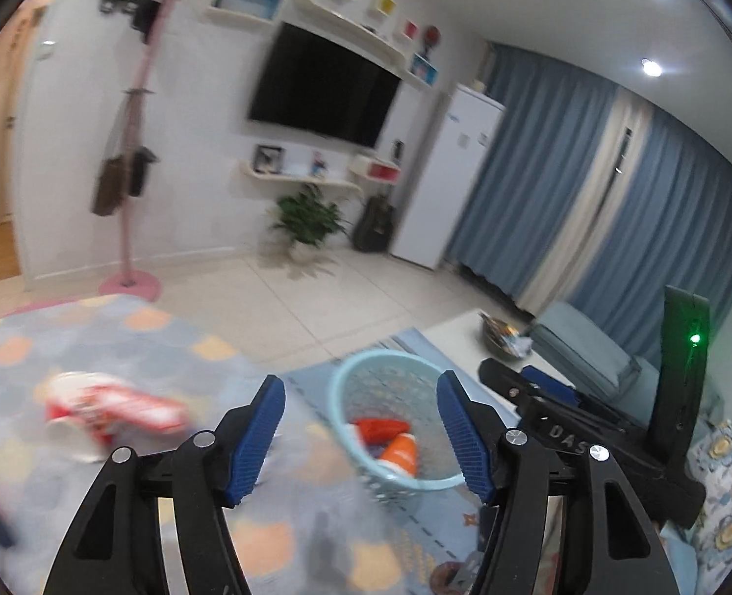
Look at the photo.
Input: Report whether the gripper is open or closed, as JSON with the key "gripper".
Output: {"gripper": "open"}
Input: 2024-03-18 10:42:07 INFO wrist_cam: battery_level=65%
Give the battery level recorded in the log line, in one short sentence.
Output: The recorded battery level is 65%.
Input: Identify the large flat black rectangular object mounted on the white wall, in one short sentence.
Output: It is a television.
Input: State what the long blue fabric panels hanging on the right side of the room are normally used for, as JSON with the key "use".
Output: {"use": "covering a window to block light and give privacy"}
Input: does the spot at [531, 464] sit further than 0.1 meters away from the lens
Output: no
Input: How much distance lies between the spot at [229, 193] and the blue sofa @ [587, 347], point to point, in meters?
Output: about 2.39 meters
